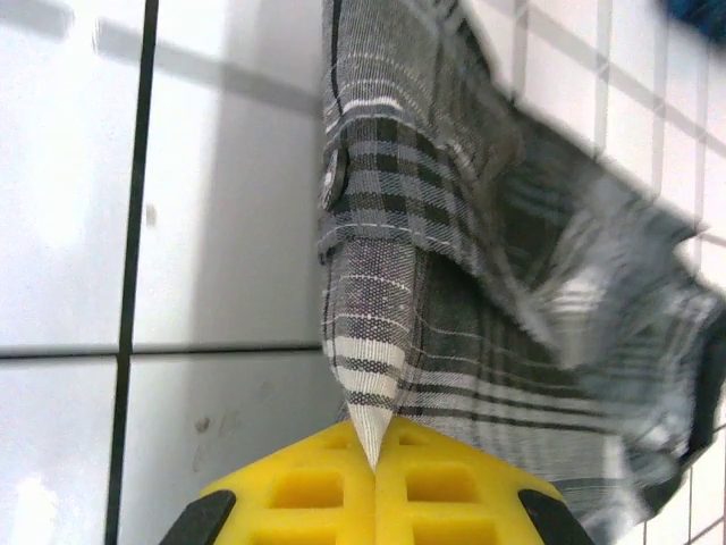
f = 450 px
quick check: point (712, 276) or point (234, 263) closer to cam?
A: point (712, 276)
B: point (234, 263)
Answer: B
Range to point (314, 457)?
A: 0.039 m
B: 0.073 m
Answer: B
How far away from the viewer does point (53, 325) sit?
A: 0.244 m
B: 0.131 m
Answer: B
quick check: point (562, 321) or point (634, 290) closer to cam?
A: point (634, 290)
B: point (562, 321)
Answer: B
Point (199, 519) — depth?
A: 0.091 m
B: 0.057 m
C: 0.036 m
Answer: B
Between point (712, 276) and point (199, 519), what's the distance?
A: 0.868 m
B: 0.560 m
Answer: B
